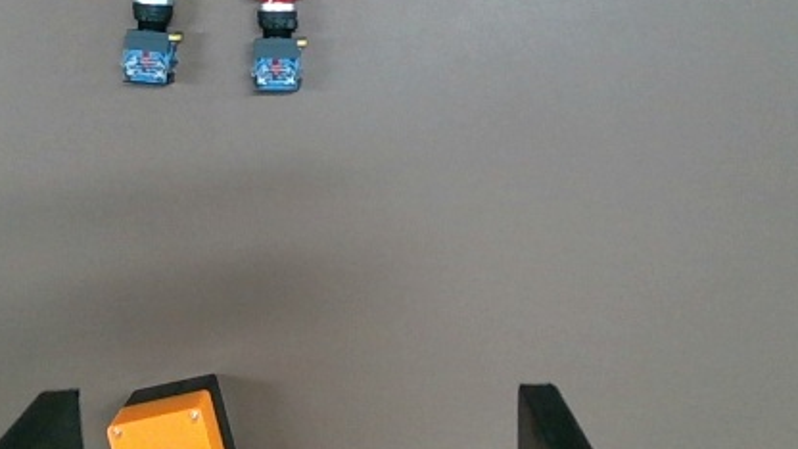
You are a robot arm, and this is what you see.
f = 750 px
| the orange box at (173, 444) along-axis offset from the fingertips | 14 in. |
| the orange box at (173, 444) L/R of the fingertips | Left. |
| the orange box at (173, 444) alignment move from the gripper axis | 5 in left, then 8 in down. |
